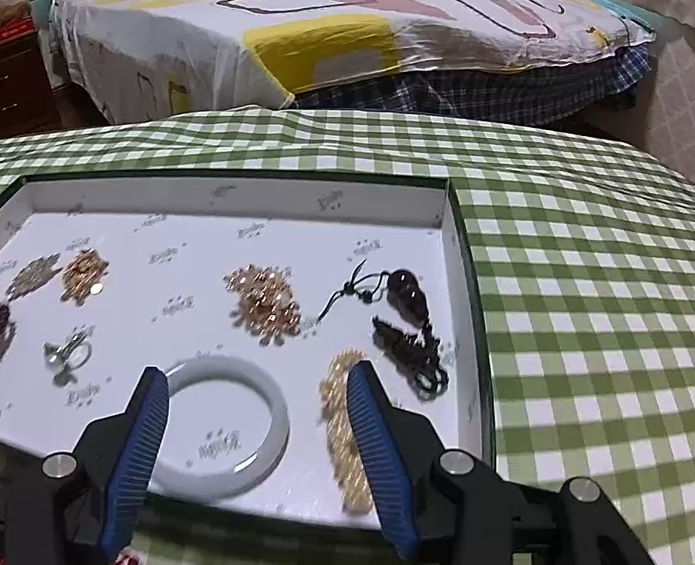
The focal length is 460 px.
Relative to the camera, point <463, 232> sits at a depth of 0.238 metres.
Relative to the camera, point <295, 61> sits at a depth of 0.490 metres.
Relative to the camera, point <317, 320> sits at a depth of 0.237 metres.
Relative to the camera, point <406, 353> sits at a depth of 0.212 metres.
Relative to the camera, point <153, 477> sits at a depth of 0.166 metres.
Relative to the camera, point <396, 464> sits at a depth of 0.082 metres.
